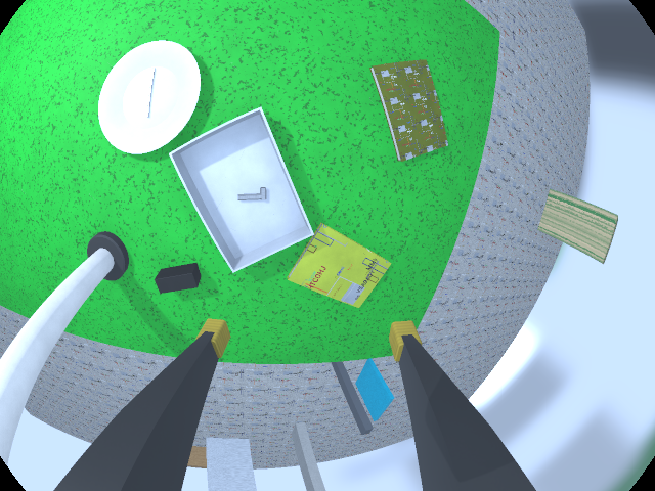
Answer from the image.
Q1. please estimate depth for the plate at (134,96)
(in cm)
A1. 23.4 cm

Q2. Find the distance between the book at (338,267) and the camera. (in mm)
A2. 441 mm

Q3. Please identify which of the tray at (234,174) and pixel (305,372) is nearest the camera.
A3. The tray at (234,174)

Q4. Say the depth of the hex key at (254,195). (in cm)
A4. 35.0 cm

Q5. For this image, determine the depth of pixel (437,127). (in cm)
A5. 38.6 cm

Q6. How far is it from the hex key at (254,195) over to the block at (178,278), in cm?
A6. 18.1 cm

